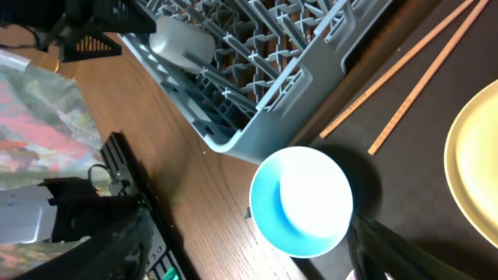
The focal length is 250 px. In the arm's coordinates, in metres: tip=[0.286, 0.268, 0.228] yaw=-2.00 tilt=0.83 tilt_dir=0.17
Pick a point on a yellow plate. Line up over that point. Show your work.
Yellow plate: at (471, 148)
Spot straight below the gripper: (346, 210)
Offset right in the picture ≈ 0.111 m
Offset up in the picture ≈ 0.057 m
Picture right, in the arm's axes = (cos(yaw), sin(yaw)) = (cos(-2.00), sin(-2.00)) = (-0.416, -0.909)
Picture up, in the arm's axes = (-sin(yaw), cos(yaw)) = (0.909, -0.416)
Move = offset right × picture right + offset up × picture up = 0.111 × (-0.416, -0.909) + 0.057 × (0.909, -0.416) = (0.006, -0.125) m
Goal = tip + move = (0.286, 0.268) + (0.006, -0.125) = (0.292, 0.143) m
Distance to move = √(0.006² + (-0.125)²) = 0.125 m
Lined up before the move (within 0.02 m)? 0.125 ≥ 0.02, so no
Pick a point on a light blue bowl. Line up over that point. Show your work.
Light blue bowl: at (301, 245)
Spot straight below the gripper: (346, 210)
Offset right in the picture ≈ -0.055 m
Offset up in the picture ≈ -0.041 m
Picture right, in the arm's axes = (cos(yaw), sin(yaw)) = (cos(-2.00), sin(-2.00)) = (-0.416, -0.909)
Picture up, in the arm's axes = (-sin(yaw), cos(yaw)) = (0.909, -0.416)
Move = offset right × picture right + offset up × picture up = -0.055 × (-0.416, -0.909) + (-0.041) × (0.909, -0.416) = (-0.014, 0.067) m
Goal = tip + move = (0.286, 0.268) + (-0.014, 0.067) = (0.272, 0.335) m
Distance to move = √((-0.014)² + 0.067²) = 0.068 m
Lined up before the move (within 0.02 m)? 0.068 ≥ 0.02, so no
